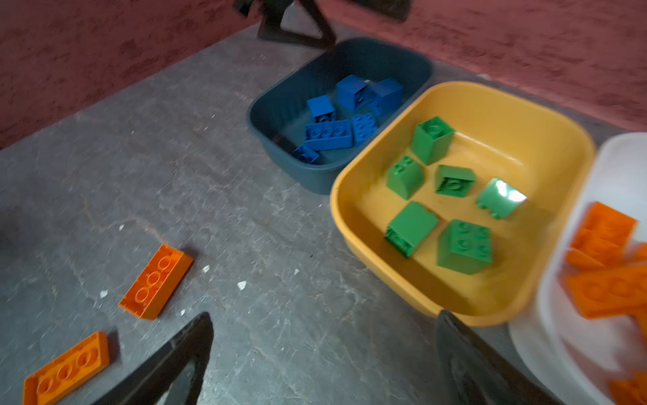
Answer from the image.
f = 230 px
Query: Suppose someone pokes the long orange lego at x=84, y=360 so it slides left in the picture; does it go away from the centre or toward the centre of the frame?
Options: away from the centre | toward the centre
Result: away from the centre
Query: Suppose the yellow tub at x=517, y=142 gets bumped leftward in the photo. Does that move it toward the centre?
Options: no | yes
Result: yes
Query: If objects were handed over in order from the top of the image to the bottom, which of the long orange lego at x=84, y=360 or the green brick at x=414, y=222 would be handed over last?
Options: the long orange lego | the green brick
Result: the long orange lego
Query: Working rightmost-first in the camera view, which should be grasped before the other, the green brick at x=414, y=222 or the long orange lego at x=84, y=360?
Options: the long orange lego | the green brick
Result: the green brick
